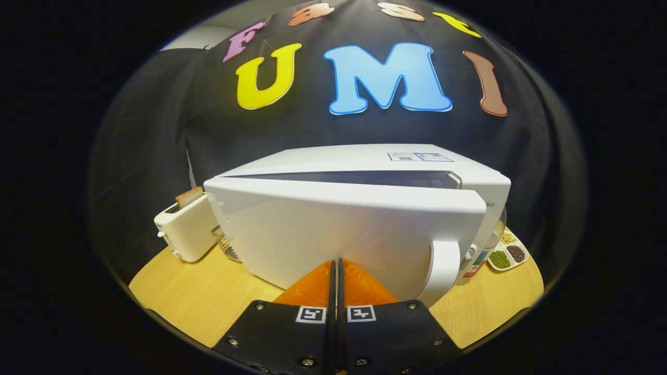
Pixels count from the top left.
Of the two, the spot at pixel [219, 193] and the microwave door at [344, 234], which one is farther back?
The spot at pixel [219, 193]
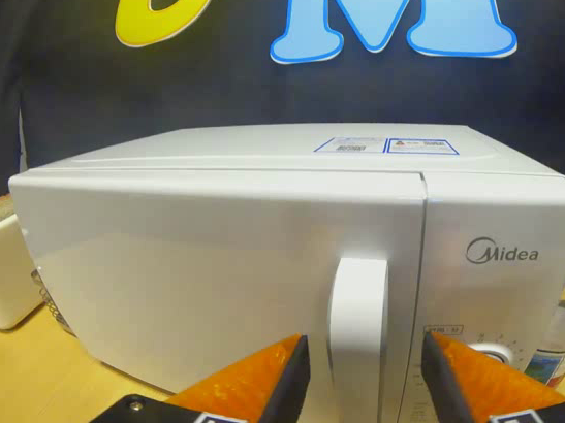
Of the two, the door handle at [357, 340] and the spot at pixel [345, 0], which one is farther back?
The spot at pixel [345, 0]
